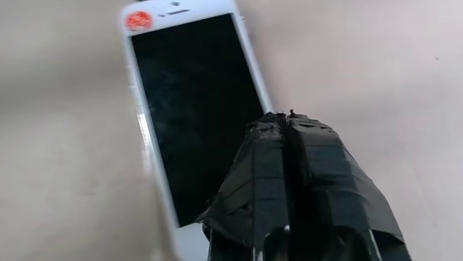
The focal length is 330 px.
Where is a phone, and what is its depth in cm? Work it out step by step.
Position in the image: (200, 89)
Endpoints: (147, 138), (271, 105)
Span in the image = √((271 − 147)² + (138 − 105)²) = 128 px
Real span ≈ 6.1 cm
Depth = focal length × real span ÷ span in the image = 330 × 6.1 ÷ 128 = 15.7 cm
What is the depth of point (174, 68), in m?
0.15
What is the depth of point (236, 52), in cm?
16.5
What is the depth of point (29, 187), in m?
0.14
